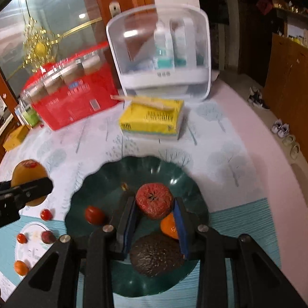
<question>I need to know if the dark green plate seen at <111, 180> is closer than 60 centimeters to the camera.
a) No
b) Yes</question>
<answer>b</answer>
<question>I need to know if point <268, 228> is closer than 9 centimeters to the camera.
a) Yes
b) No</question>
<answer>b</answer>
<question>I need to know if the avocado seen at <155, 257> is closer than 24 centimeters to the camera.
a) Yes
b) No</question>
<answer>a</answer>
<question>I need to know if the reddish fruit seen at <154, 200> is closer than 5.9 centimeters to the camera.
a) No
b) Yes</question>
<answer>a</answer>
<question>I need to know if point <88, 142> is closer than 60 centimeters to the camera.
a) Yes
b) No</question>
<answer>a</answer>
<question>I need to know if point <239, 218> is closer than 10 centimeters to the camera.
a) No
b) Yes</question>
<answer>a</answer>
